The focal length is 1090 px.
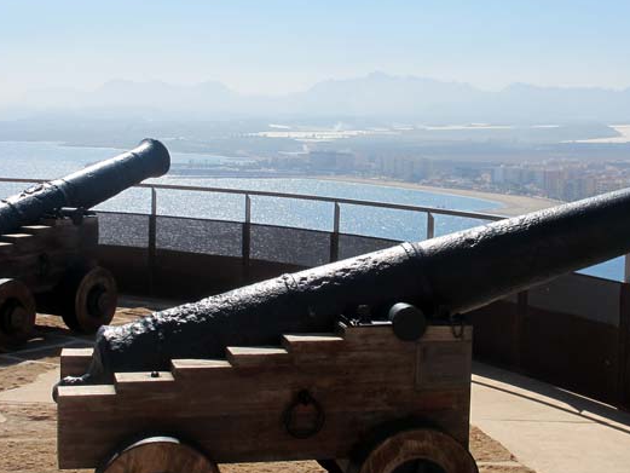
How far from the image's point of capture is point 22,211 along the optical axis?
10644 millimetres

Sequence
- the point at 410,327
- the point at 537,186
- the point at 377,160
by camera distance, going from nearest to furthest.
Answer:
the point at 410,327 → the point at 537,186 → the point at 377,160

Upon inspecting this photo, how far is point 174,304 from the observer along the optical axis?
39.5 feet

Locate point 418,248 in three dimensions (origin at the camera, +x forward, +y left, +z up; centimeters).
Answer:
(568, -54, -6)

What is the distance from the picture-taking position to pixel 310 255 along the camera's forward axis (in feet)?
36.4

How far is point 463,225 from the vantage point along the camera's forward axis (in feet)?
31.4

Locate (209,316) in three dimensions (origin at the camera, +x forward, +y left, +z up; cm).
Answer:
(536, 52, -39)

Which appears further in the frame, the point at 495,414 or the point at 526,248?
the point at 495,414

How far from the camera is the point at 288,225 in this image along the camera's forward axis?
1132 centimetres

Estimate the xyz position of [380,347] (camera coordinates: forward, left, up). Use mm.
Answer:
(5239, -315, -536)

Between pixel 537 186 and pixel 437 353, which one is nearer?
pixel 437 353

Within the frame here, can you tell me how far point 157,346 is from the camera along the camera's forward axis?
209 inches

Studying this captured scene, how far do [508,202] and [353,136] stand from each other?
4280 cm

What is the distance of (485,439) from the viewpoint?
703cm

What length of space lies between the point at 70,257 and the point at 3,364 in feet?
6.33

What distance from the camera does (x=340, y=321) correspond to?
5.34 metres

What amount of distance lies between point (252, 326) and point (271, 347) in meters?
0.14

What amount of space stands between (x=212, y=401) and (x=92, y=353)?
900 millimetres

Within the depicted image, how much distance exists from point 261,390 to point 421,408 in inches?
31.3

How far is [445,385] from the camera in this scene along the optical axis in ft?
17.4

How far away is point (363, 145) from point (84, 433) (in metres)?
39.4

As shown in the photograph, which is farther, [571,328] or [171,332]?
[571,328]

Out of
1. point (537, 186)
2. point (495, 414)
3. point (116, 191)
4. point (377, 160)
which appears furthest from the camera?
point (377, 160)
